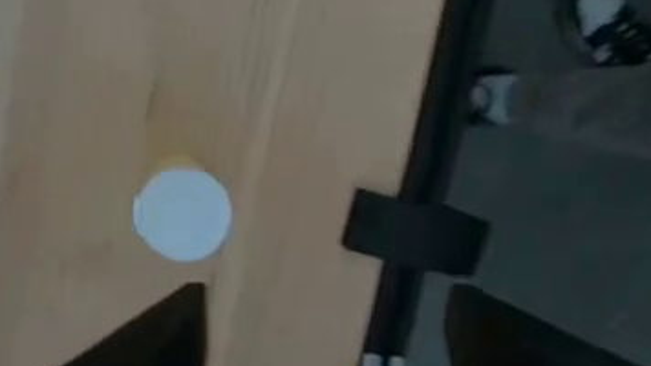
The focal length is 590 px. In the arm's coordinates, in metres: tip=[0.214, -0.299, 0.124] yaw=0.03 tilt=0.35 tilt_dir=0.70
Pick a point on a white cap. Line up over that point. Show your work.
White cap: pixel (181, 216)
Where the gripper would land: (220, 221)
Error right in the image ≈ -0.022 m
Error up in the image ≈ 0.011 m
Image right, in the arm's axes = (cos(yaw), sin(yaw)) = (cos(0.03), sin(0.03)) = (1.000, 0.030)
Image up, in the arm's axes = (-sin(yaw), cos(yaw)) = (-0.030, 1.000)
Move = error right · image right + error up · image up = -0.022 · (1.000, 0.030) + 0.011 · (-0.030, 1.000) = (-0.022, 0.010) m
New position = tip + move = (0.214, -0.299) + (-0.022, 0.010) = (0.192, -0.289) m
Distance to move = √((-0.022)² + 0.010²) = 0.024 m
Lined up to begin with (within 0.02 m)? 0.024 ≥ 0.02, so no
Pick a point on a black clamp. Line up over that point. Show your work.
Black clamp: pixel (416, 231)
Where the gripper would land: (220, 221)
Error right in the image ≈ 0.076 m
Error up in the image ≈ -0.005 m
Image right, in the arm's axes = (cos(yaw), sin(yaw)) = (cos(0.03), sin(0.03)) = (1.000, 0.030)
Image up, in the arm's axes = (-sin(yaw), cos(yaw)) = (-0.030, 1.000)
Move = error right · image right + error up · image up = 0.076 · (1.000, 0.030) + (-0.005) · (-0.030, 1.000) = (0.076, -0.003) m
New position = tip + move = (0.214, -0.299) + (0.076, -0.003) = (0.290, -0.302) m
Distance to move = √(0.076² + (-0.003)²) = 0.076 m
Lined up to begin with (within 0.02 m)? 0.076 ≥ 0.02, so no
